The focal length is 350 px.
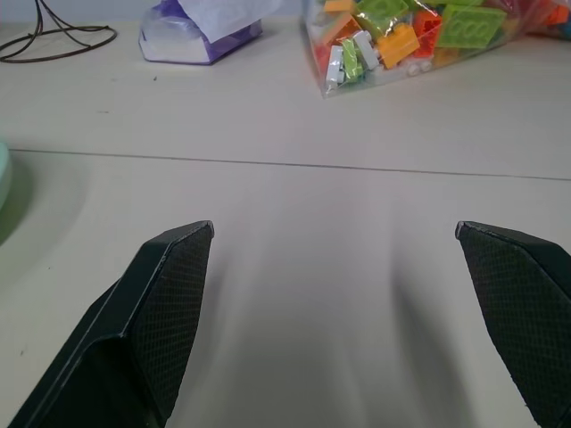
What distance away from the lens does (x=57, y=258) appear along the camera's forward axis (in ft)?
0.561

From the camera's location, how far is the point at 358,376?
12.4 centimetres

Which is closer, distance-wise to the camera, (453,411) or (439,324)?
(453,411)

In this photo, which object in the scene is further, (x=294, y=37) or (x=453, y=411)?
(x=294, y=37)

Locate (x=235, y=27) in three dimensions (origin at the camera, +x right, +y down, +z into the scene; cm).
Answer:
(-5.2, -20.8, 39.0)

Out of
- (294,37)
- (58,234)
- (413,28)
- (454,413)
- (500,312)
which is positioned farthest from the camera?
(294,37)

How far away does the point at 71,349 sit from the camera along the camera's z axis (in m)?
0.056

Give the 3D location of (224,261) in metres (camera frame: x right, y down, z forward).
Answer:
(-0.027, 0.023, 0.167)

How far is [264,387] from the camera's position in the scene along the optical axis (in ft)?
0.397

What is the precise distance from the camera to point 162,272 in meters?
0.068

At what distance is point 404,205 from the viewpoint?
0.192 m

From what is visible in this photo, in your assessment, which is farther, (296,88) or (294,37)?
(294,37)

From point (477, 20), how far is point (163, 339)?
0.396 metres

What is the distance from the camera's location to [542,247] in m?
0.074

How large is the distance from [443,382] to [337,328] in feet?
0.133

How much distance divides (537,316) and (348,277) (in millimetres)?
91

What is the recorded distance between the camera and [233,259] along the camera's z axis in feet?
0.552

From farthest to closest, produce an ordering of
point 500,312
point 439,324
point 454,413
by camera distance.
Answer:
point 439,324, point 454,413, point 500,312

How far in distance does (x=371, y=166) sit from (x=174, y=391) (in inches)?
7.22

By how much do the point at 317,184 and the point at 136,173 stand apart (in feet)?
0.386

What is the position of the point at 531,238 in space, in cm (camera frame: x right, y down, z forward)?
(5.6, 0.6, 7.9)

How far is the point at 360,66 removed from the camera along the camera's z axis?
31.2 cm

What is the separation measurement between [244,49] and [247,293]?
365 millimetres
